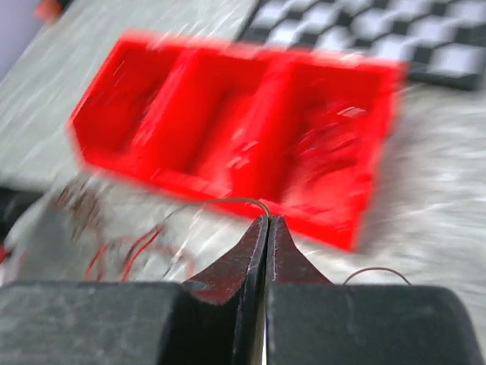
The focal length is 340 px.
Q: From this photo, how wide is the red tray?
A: 6.9 inches
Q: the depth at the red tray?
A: 16.4 inches
